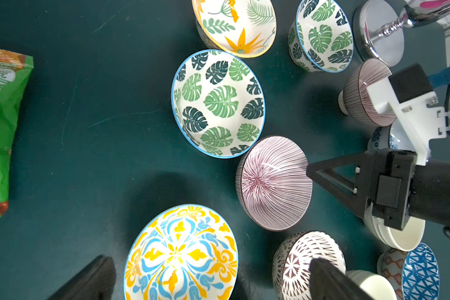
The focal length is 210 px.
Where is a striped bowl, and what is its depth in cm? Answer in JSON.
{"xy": [272, 182], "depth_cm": 30.0}
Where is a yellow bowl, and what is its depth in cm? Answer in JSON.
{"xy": [232, 3], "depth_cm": 29.8}
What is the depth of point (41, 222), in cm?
21.1
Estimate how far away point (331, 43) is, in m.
0.35
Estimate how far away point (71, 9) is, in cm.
23.7
